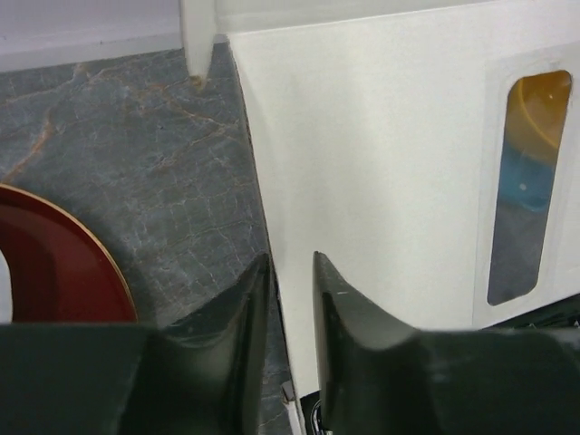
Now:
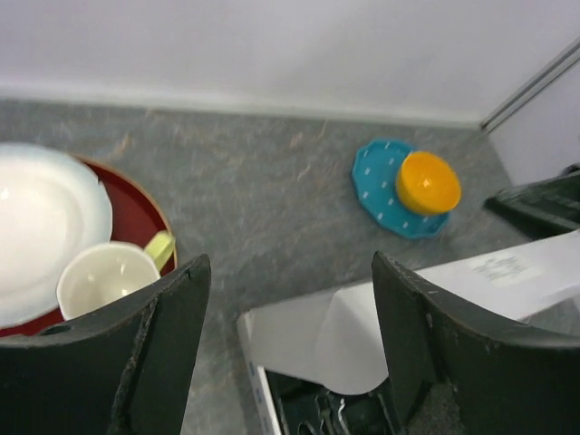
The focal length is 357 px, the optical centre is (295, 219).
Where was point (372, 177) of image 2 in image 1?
hidden
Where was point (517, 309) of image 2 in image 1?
out of view
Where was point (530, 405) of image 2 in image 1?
on the gripper
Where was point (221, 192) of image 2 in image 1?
[210, 186]
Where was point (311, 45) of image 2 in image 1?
out of view
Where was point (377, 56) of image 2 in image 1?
out of view
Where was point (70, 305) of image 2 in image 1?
out of view
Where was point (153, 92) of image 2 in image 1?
[78, 34]
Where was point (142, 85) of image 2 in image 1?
[55, 25]
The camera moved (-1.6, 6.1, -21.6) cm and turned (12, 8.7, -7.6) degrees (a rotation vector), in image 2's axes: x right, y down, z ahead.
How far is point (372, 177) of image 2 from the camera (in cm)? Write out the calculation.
In image 1: hidden, so can't triangulate
Depth by eye ≈ 62.2 cm
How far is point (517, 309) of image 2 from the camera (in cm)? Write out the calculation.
In image 1: out of view, so can't triangulate
Depth by eye ≈ 20.6 cm
